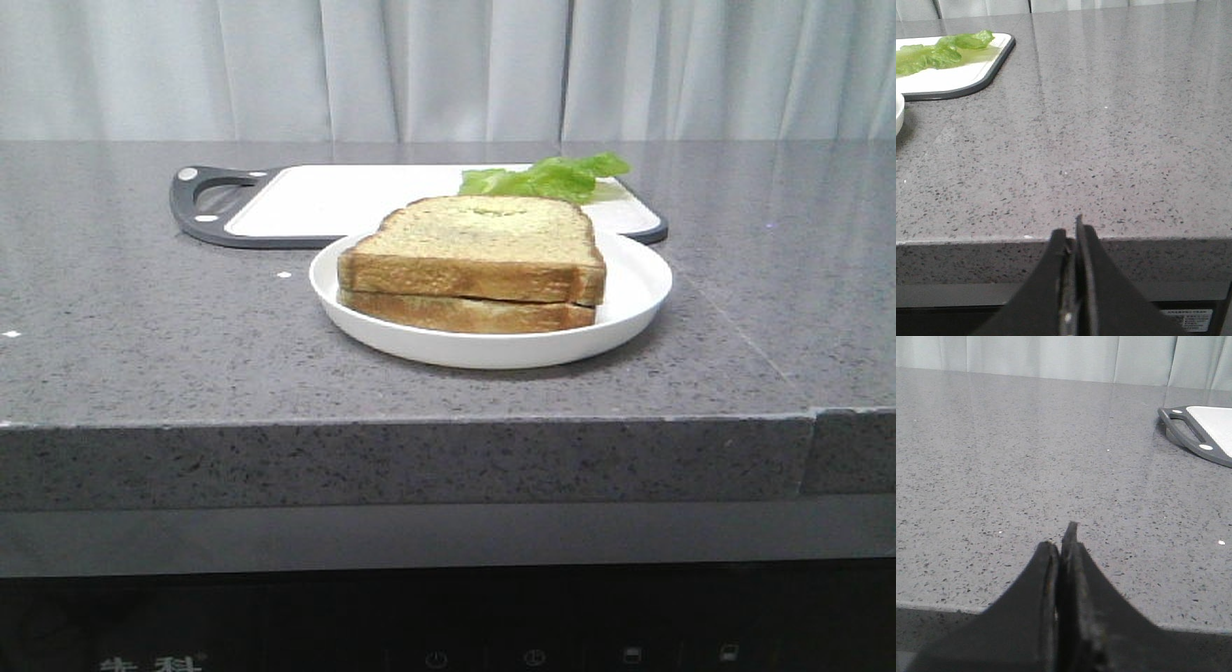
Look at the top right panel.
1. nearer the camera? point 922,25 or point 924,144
point 924,144
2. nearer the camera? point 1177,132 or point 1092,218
point 1092,218
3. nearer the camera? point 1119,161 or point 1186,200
point 1186,200
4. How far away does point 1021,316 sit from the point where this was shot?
approximately 68 millimetres
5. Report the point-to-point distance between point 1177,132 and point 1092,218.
approximately 120 millimetres
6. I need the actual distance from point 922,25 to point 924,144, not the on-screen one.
approximately 506 millimetres
